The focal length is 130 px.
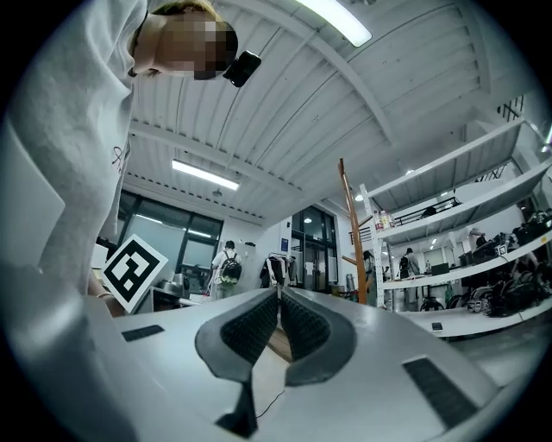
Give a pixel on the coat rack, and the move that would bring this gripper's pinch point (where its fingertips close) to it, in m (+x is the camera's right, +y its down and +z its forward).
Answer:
(355,237), offset (0.344, 0.022, 0.403)

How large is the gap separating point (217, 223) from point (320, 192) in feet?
9.30

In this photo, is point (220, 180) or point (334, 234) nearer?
point (220, 180)

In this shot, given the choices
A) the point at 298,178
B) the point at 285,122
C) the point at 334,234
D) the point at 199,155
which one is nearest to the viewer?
the point at 285,122

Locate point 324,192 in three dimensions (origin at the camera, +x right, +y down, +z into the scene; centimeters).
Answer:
(87.9, -51.1, 231.5)

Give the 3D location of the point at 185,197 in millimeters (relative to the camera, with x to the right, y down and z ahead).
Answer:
(-2386, -599, 2932)

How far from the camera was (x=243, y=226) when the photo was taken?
3.66 metres

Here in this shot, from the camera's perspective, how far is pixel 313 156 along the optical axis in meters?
1.89

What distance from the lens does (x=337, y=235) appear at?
628.8 centimetres

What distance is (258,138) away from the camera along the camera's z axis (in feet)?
5.46

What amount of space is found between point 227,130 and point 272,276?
334.2 cm

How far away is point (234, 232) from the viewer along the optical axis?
3.48 meters

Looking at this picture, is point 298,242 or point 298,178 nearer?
point 298,178

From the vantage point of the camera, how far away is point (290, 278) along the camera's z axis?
12.315ft

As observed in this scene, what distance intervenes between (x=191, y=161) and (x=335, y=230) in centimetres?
657.6

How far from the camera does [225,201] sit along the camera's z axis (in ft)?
10.69

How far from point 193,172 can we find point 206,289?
273.3cm

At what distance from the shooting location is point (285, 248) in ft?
13.91
